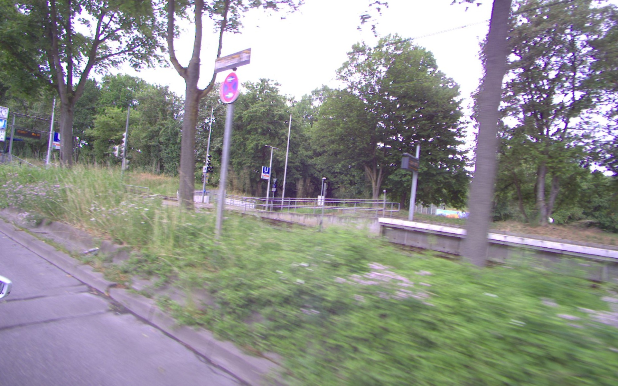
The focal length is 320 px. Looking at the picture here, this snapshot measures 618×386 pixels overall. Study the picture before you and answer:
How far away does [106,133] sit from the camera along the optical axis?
42.8 m

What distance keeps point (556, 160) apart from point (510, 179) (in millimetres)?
6195

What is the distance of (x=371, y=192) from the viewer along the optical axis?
22573 mm

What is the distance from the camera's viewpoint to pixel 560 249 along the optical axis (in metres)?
11.6

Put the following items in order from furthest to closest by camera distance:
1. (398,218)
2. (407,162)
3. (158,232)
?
(398,218), (407,162), (158,232)

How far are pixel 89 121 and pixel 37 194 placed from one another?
1927 inches

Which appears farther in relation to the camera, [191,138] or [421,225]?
[421,225]

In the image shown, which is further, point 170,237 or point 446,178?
point 446,178

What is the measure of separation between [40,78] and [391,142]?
67.2ft

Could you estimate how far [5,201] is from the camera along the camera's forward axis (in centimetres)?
837

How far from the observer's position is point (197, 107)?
7.63 m

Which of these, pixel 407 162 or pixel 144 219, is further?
pixel 407 162

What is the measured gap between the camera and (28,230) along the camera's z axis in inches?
248

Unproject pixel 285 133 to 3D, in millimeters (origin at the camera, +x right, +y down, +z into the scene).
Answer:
(-2302, -6138, 29806)

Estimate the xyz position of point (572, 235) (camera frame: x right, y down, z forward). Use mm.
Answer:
(11733, 1446, 14234)

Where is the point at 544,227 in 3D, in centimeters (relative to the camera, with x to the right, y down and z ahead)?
(1121, 120, 1520)

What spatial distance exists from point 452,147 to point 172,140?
2698 cm

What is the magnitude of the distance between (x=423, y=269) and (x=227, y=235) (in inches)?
127

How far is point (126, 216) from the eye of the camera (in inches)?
194

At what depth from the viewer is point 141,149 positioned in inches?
1682

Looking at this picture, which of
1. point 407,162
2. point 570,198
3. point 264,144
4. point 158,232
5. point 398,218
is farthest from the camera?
point 264,144

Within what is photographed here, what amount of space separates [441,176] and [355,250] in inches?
708

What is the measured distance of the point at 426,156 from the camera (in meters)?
23.2
